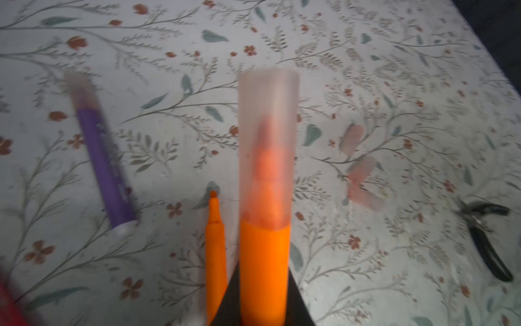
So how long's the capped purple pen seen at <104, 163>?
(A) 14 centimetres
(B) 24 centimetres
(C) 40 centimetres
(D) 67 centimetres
A
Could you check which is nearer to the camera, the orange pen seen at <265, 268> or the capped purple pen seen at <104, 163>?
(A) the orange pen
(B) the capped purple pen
A
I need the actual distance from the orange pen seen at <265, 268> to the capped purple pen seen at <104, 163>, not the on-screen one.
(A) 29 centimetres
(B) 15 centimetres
B
